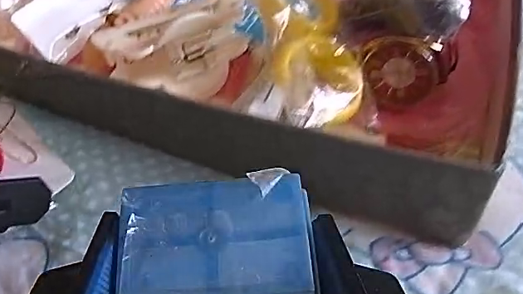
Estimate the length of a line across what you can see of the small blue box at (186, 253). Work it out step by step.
Physical span: about 4.1 cm
Opposite edges: (118, 259), (311, 244)
Span in pixels = sqrt((311 - 118)^2 + (259 - 244)^2) = 194 px
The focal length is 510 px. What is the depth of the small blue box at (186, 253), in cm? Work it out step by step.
Distance from the camera = focal length * physical span / span in pixels = 510 * 4.1 / 194 = 10.8 cm
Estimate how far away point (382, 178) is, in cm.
15.5
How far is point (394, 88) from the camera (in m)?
0.20
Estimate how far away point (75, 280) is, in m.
0.09
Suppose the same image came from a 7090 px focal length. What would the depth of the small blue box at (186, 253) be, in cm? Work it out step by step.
Distance from the camera = focal length * physical span / span in pixels = 7090 * 4.1 / 194 = 149.8 cm
